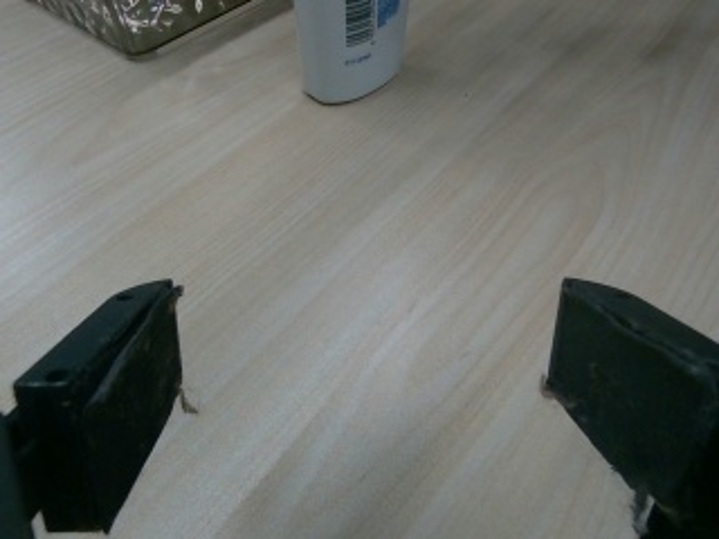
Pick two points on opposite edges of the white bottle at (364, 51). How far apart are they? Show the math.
Physical size ≈ 4.8 cm
Endpoints: (302, 51), (401, 51)
Size in pixels = 401 − 302 = 99 px
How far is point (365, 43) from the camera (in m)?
0.213
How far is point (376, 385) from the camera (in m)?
0.138
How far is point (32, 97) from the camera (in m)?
0.249
